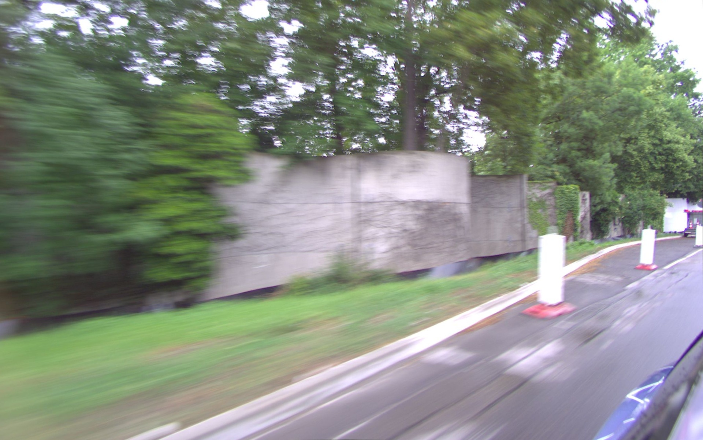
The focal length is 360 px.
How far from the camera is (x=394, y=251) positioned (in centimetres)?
1107

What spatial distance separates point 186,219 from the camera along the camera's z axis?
7524 millimetres

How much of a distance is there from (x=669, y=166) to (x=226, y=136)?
41.9 meters

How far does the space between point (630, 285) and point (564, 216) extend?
17008 mm

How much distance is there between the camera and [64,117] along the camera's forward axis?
6335mm

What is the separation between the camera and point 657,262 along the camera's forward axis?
13.1 meters

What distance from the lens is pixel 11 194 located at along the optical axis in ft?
22.8

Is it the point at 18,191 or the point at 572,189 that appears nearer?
the point at 18,191

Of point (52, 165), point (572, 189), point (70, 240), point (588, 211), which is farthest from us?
point (588, 211)

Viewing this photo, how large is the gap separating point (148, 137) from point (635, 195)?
36902mm

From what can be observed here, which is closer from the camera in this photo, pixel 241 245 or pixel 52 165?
pixel 52 165

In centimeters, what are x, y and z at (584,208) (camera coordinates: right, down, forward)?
(1778, -50, 2718)

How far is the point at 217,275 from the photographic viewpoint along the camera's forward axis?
8.28m

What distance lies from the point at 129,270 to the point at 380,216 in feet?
22.2

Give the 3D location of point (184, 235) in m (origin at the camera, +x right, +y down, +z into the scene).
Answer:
(-3.32, 0.39, 7.43)

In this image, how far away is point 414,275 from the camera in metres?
10.8

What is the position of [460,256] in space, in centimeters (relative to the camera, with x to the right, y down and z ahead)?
(369, 127, 1180)

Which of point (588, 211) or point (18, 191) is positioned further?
point (588, 211)

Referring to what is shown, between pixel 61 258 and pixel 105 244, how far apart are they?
1.32 m

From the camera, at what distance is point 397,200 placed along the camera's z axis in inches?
436

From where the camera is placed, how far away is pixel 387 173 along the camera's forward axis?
36.4ft

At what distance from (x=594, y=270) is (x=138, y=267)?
12294 mm

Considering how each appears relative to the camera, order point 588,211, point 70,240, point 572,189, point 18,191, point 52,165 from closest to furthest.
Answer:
point 52,165 → point 70,240 → point 18,191 → point 572,189 → point 588,211
